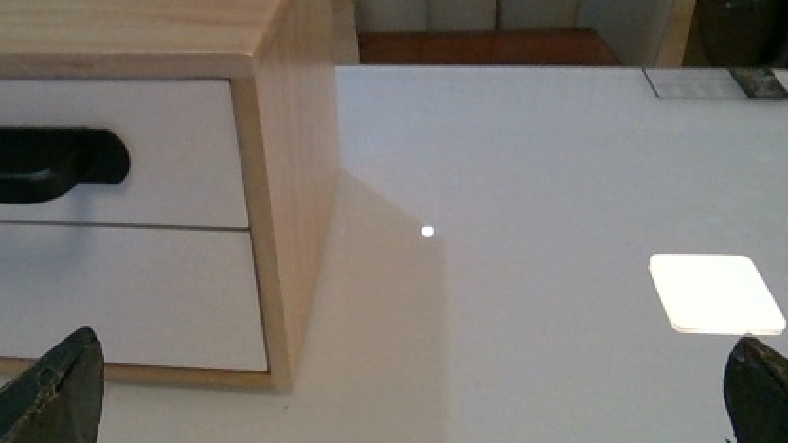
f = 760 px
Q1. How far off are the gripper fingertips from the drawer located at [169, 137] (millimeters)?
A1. 267

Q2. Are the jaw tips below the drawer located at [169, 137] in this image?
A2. yes

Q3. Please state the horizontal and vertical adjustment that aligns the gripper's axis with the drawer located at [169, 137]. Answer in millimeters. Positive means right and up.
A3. -92, -83

